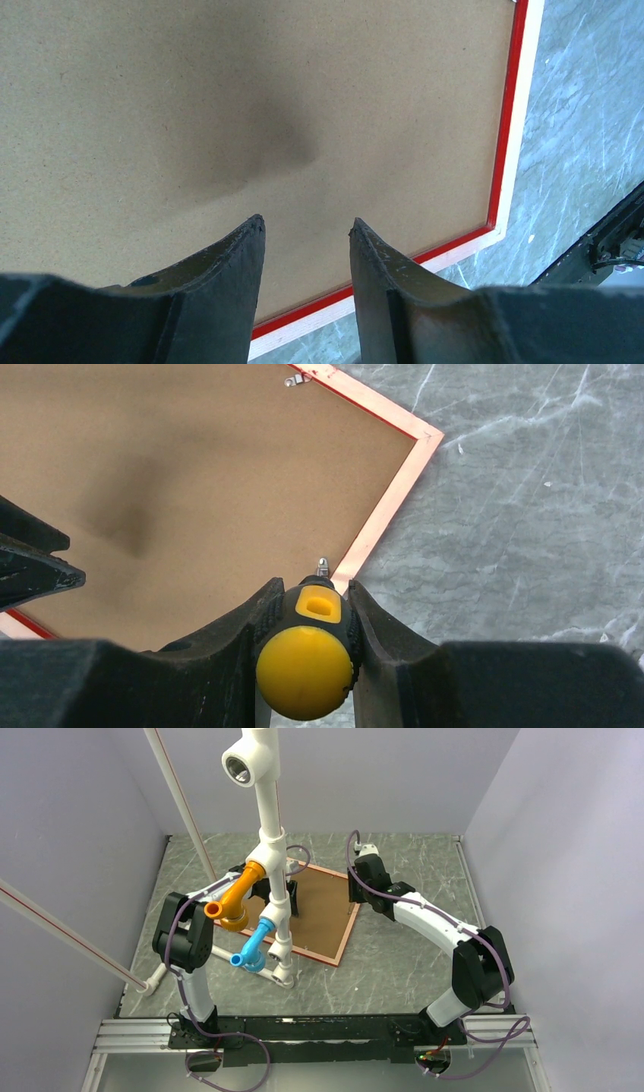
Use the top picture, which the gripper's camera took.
3D distance between the backing board located at (228, 114) and the surface at (437, 195) (centimetres)	16
the surface at (607, 133) distance from the surface at (422, 214) (centimetres)	25
viewer distance to the backing board located at (228, 114) (centimetres)	15
the surface at (360, 252) z distance from camera (centimetres)	11
distance from camera to the surface at (422, 214) (centimetres)	24
the surface at (607, 133) depth estimate (centimetres)	33
dist the surface at (17, 87) to the surface at (597, 227) (centimetres)	54
camera depth of the surface at (597, 227) (centimetres)	40
